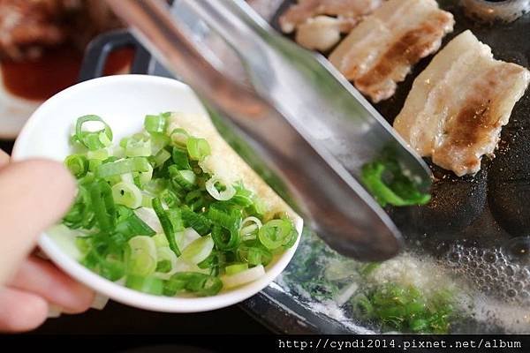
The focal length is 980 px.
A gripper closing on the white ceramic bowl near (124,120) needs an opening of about 9.5cm.
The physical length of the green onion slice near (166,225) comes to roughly 2.2cm.
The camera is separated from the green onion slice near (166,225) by 34.6cm.
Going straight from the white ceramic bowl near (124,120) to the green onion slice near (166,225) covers 5.5cm.
